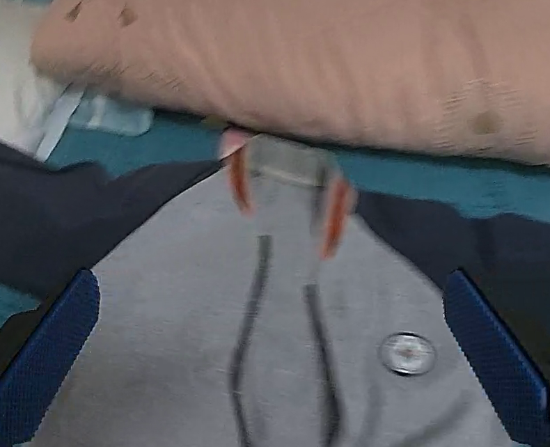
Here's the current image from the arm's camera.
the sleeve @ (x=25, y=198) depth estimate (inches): 16.1
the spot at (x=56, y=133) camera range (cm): 48.6
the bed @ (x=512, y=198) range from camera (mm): 521
